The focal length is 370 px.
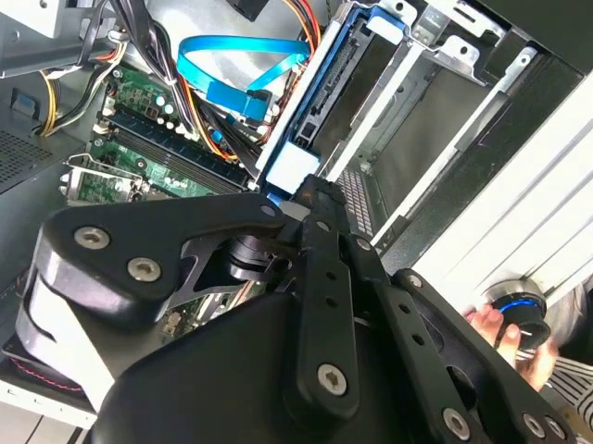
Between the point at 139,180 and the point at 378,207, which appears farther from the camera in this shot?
the point at 139,180

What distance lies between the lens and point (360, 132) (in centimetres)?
19.4

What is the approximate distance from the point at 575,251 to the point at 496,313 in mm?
109

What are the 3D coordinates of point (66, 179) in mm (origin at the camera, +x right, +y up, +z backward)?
(-216, 38, -344)

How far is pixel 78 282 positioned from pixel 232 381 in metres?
0.033

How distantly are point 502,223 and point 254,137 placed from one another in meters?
0.280

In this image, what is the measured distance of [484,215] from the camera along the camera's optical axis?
38.6 centimetres

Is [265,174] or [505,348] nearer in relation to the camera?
[265,174]

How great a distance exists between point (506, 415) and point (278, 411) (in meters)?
0.055

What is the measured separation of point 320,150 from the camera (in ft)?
0.661

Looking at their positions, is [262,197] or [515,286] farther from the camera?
[515,286]

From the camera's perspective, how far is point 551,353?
0.424 m

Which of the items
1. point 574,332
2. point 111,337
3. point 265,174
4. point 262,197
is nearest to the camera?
point 111,337

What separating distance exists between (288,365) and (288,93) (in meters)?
0.227

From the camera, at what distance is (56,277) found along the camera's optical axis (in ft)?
0.216

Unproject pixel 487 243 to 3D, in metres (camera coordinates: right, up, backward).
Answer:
(0.213, -0.026, -0.402)

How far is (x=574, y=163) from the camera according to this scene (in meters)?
0.352

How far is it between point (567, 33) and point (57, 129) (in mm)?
385

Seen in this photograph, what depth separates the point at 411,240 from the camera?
0.201m

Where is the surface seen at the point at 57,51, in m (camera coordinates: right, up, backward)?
(-0.153, 0.110, -0.235)

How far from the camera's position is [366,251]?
12.6cm

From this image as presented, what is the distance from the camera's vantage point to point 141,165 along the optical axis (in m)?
0.361

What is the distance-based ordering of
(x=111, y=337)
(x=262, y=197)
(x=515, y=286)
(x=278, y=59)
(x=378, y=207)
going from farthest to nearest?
1. (x=515, y=286)
2. (x=278, y=59)
3. (x=378, y=207)
4. (x=262, y=197)
5. (x=111, y=337)
